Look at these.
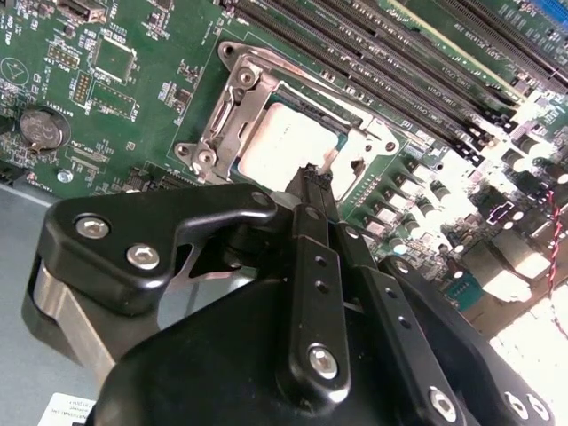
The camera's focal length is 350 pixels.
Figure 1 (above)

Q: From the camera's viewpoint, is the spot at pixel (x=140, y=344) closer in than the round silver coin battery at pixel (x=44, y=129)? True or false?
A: True.
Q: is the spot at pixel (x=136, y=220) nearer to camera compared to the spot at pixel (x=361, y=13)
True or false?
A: True.
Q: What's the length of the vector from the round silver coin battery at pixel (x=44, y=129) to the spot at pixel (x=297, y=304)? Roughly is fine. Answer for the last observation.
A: 0.17 m.
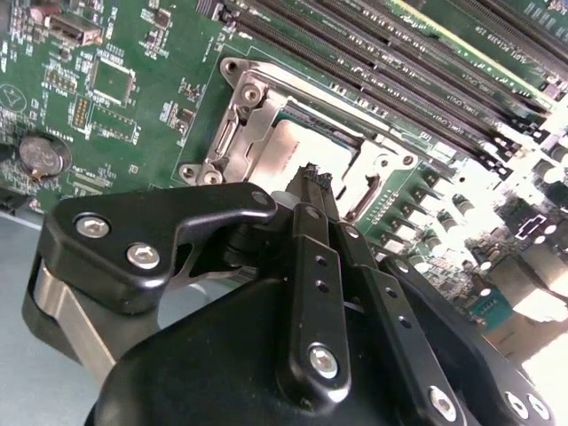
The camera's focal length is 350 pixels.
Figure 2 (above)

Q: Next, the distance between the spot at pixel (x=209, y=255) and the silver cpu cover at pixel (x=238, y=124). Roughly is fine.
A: 0.07 m.
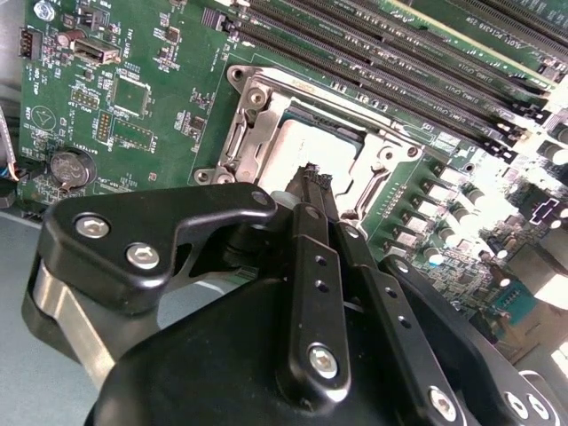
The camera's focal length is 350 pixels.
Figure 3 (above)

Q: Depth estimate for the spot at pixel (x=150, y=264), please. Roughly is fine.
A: 0.07 m.
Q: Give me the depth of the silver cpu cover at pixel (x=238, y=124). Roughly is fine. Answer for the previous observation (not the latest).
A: 0.16 m.
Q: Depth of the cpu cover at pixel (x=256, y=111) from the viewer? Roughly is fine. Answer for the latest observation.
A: 0.17 m.
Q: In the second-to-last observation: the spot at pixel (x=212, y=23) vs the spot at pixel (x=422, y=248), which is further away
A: The spot at pixel (x=422, y=248).
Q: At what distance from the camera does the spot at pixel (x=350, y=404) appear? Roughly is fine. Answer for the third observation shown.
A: 0.07 m.
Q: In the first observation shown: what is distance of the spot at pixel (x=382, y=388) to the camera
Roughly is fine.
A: 0.07 m.
